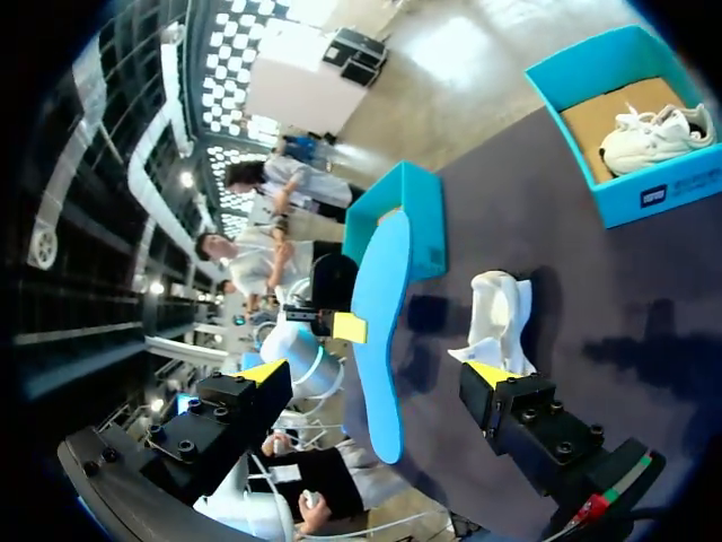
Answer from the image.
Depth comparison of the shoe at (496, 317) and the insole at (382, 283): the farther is the shoe.
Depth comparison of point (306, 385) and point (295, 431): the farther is point (295, 431).
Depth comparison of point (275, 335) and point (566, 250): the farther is point (275, 335).
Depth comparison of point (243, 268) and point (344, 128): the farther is point (344, 128).
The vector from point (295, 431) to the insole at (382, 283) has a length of 408cm.
